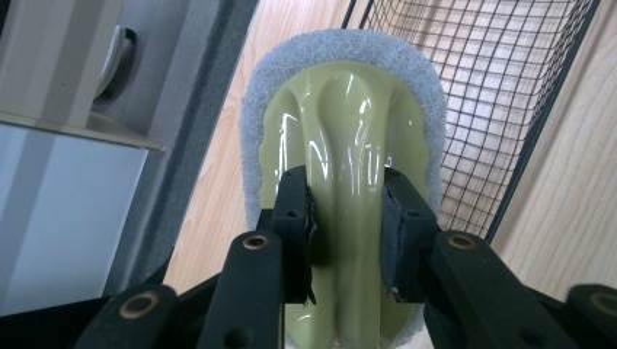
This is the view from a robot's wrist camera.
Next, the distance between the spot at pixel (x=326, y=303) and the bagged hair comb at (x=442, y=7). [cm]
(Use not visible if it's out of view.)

not visible

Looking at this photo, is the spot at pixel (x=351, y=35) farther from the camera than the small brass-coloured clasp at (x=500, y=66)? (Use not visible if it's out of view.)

not visible

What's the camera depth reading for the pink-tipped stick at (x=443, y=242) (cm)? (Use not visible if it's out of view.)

not visible

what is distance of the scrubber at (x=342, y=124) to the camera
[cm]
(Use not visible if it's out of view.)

9.2cm

